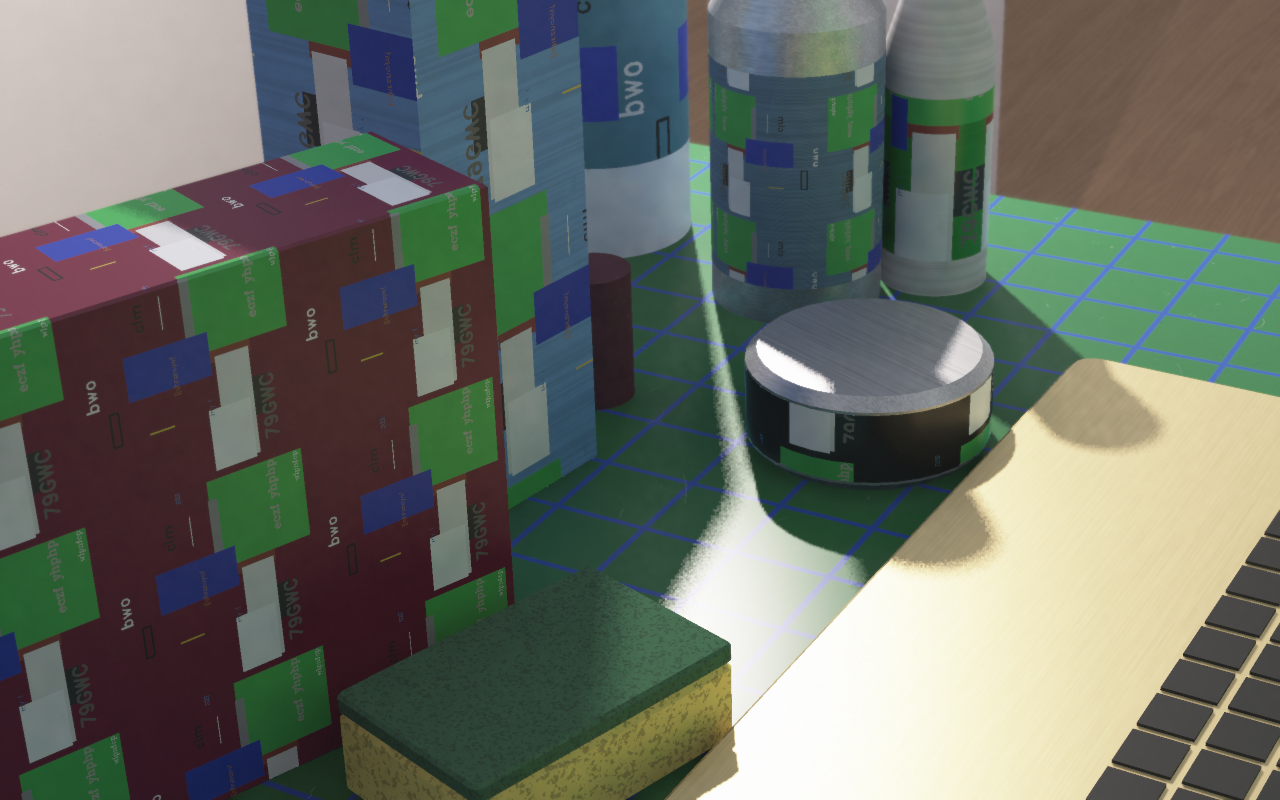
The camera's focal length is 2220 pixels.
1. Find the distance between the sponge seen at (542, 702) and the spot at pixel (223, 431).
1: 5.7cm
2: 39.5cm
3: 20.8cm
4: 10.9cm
4
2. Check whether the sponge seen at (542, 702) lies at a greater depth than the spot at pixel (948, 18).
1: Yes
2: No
2
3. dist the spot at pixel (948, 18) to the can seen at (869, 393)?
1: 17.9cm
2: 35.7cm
1
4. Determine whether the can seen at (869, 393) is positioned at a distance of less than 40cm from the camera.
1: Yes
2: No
2
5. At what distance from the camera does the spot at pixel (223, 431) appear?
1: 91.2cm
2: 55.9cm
2
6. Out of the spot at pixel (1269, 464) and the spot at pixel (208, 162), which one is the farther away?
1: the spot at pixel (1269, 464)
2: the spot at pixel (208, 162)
2
